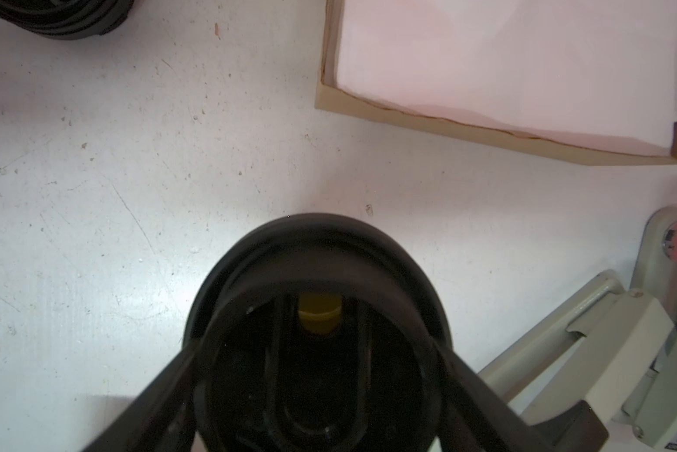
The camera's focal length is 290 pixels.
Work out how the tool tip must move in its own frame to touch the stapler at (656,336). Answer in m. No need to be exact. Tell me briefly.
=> You'd move 0.22 metres right, 0.07 metres down and 0.07 metres forward.
